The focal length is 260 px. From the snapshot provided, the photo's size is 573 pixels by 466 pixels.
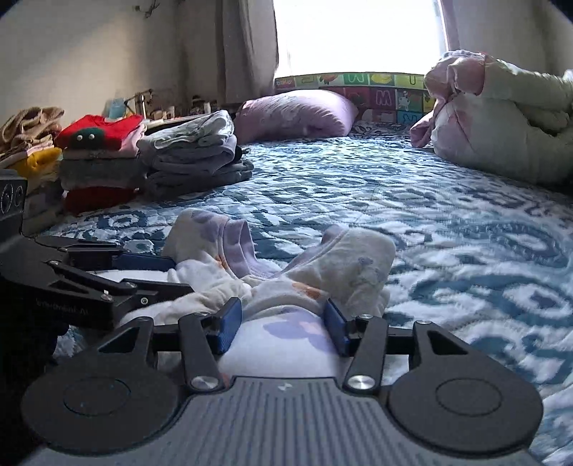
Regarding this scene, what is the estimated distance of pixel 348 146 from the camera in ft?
3.34

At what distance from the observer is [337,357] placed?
9.2 cm

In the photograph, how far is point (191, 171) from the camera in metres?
0.52

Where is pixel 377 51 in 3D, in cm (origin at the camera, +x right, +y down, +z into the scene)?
(64.2, -127.4, 136.8)

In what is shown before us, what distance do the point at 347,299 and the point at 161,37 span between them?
8.762ft

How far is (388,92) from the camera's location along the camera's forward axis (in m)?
1.42

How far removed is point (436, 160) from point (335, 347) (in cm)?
88.5

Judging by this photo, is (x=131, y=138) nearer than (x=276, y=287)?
No

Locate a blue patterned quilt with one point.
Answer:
(430, 215)

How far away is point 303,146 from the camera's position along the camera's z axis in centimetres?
105.9

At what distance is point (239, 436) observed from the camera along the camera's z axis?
0.134 feet

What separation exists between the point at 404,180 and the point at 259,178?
32.1cm

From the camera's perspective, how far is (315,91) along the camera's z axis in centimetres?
142.2

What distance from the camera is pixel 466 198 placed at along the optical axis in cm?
41.4

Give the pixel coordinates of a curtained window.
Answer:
(358, 36)

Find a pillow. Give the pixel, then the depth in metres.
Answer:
[297, 111], 1.209 metres

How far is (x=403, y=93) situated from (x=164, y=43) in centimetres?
205.1

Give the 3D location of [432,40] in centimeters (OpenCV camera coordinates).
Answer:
(101.6, -135.6, 118.5)

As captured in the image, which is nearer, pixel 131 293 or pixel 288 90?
pixel 131 293

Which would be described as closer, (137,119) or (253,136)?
(137,119)
